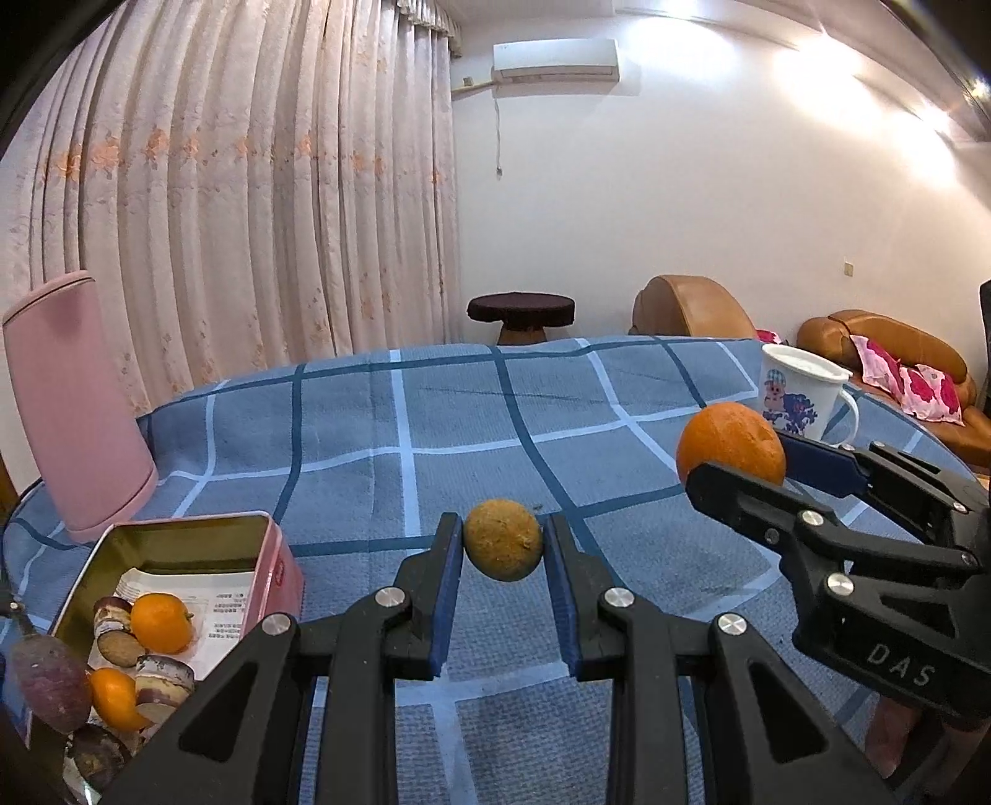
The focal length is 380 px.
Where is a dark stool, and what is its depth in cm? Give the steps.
Position in the image: (521, 313)
Opposite edges: (469, 318), (574, 318)
Size in the image = 574 − 469 = 105 px
True size ≈ 57.7 cm
Distance = focal length × true size ÷ size in the image = 380 × 57.7 ÷ 105 = 208.8 cm
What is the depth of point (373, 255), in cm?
154.8
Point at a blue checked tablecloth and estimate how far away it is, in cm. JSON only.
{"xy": [434, 422], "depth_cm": 34.4}
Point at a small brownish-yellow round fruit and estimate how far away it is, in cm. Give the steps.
Position in the image: (503, 540)
Opposite edges: (503, 499), (503, 582)
Size in the image = 582 − 499 = 83 px
True size ≈ 2.6 cm
Distance = focal length × true size ÷ size in the image = 380 × 2.6 ÷ 83 = 11.9 cm
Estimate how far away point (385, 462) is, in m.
0.30
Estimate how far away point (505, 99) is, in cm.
183.9
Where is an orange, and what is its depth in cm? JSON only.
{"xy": [731, 441], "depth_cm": 11.4}
